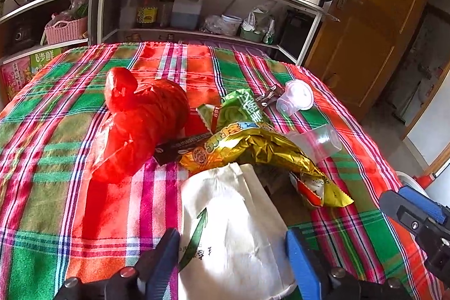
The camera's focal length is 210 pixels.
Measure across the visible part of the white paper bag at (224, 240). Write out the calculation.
True size ≈ 6.1 cm
Endpoints: (179, 248), (286, 231)
Apparent size = sqrt((286 - 179)^2 + (248 - 231)^2) = 108 px
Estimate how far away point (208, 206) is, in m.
0.11
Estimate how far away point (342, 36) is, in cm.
88.6
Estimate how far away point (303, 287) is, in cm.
7.8
